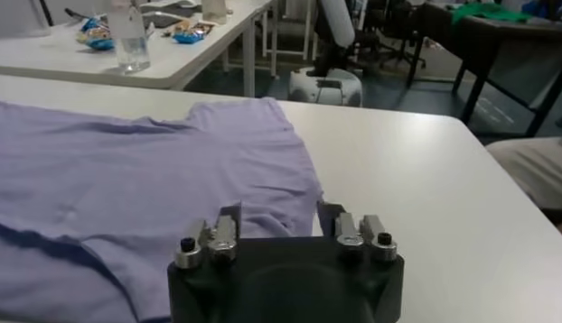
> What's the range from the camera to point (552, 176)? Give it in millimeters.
840 mm
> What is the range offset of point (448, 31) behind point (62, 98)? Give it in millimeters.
1593 mm
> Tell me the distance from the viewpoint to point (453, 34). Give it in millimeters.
2105 mm
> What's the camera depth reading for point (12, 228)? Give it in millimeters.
296 mm
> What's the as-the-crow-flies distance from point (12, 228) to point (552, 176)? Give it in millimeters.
1179 mm
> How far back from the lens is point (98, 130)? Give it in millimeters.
469 mm
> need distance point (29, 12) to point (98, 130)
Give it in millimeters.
737 mm
